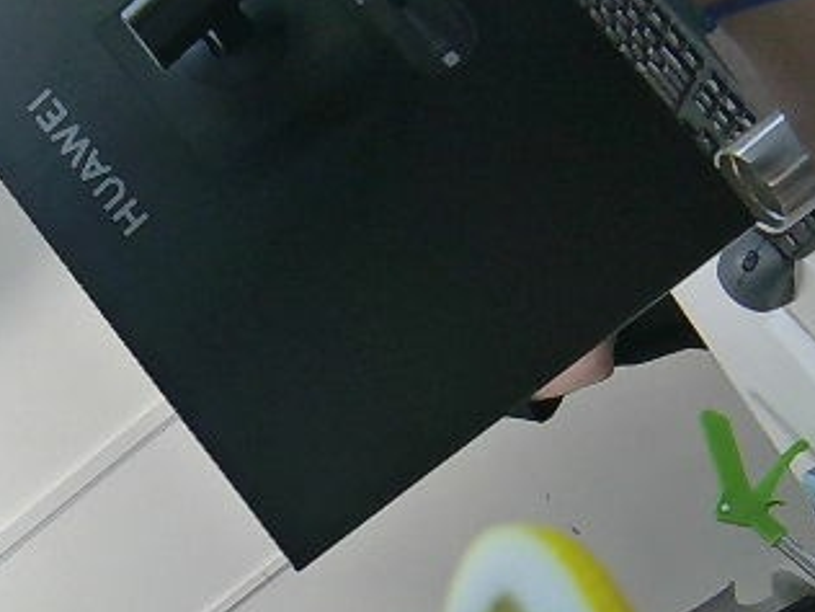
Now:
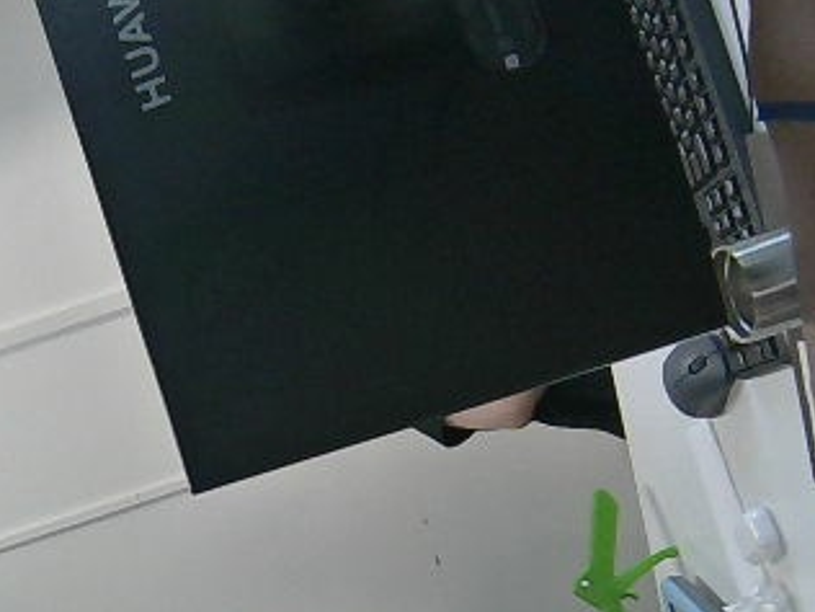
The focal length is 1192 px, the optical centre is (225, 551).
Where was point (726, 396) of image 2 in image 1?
[792, 279]
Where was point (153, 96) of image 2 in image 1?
[131, 220]
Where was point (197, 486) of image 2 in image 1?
[296, 558]
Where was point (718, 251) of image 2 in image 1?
[720, 156]
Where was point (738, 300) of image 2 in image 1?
[759, 193]
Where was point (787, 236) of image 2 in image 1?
[782, 117]
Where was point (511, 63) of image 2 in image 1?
[451, 60]
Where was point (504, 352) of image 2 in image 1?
[543, 329]
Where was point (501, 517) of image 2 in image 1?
[621, 467]
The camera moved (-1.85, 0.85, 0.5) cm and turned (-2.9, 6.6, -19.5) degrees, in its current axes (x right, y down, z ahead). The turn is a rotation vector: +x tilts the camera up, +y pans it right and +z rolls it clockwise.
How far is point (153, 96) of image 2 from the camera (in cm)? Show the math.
In image 1: (131, 220)
Lens distortion: small
Corrected for the turn = (131, 220) rotated by (2.9, -6.6, 19.5) degrees = (121, 115)
Disparity in x = 121 - 153 = -32 px
Pixels from centre = 121 - 225 = -104 px
Depth = (focal length × move right - pixels from centre × move ahead) / disparity = (1192 × (-1.85) - (-104) × 0.5) / (-32) = (-2205.2 - (-52)) / (-32) = -2153.2 / (-32) = 67.3 cm
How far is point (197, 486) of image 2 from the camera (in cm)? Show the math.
In image 1: (296, 558)
Lens distortion: small
Corrected for the turn = (296, 558) rotated by (2.9, -6.6, 19.5) degrees = (165, 499)
Disparity in x = 165 - 197 = -32 px
Pixels from centre = 165 - 225 = -60 px
Depth = (focal length × move right - pixels from centre × move ahead) / disparity = (1192 × (-1.85) - (-60) × 0.5) / (-32) = (-2205.2 - (-30)) / (-32) = -2175.2 / (-32) = 68.0 cm
